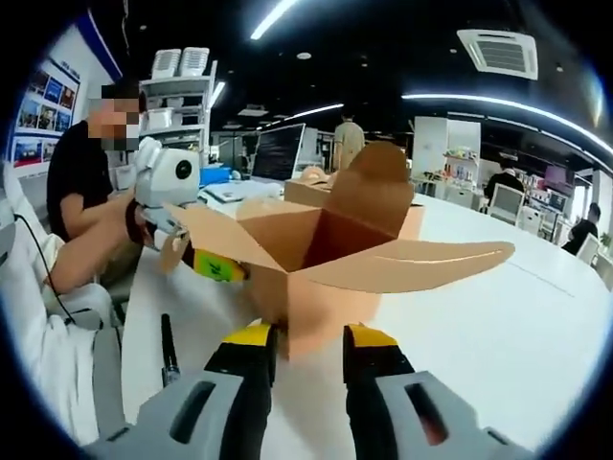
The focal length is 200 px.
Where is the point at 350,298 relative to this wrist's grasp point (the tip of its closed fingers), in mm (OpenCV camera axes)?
(17, -8, 6)

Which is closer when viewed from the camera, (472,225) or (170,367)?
(170,367)

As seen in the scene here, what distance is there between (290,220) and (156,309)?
0.174m

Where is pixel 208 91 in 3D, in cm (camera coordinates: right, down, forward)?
(-103.4, -142.5, 151.1)

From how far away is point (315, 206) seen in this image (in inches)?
14.21

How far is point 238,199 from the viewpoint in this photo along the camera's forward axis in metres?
0.590

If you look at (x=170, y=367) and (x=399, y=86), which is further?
(x=399, y=86)

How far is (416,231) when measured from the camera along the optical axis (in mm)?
277

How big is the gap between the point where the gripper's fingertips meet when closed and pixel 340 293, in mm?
17

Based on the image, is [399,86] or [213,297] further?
[399,86]

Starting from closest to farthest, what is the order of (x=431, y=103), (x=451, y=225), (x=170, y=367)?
(x=170, y=367)
(x=451, y=225)
(x=431, y=103)

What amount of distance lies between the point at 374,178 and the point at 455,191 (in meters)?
3.199

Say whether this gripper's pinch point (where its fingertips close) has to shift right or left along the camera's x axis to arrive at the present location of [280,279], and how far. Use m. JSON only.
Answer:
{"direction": "left", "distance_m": 0.026}

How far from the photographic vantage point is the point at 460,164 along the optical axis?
2863 millimetres

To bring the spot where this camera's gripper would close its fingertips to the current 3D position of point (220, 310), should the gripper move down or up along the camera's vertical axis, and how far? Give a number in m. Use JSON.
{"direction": "down", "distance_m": 0.023}

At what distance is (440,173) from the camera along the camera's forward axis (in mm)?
3111

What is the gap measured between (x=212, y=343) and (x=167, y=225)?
123mm

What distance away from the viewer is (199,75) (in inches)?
57.69

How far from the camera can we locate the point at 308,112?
15.425 ft

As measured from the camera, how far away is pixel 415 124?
4259mm

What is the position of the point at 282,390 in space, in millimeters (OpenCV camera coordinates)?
(-18, 108, 104)

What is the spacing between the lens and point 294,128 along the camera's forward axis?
689 millimetres

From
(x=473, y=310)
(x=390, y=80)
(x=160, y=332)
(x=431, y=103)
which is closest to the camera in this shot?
(x=160, y=332)

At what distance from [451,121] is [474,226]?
4.092m

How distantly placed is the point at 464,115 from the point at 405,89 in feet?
5.749

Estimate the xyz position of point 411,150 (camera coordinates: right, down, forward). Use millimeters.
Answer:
(2681, -2096, 4531)

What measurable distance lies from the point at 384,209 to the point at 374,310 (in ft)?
0.304
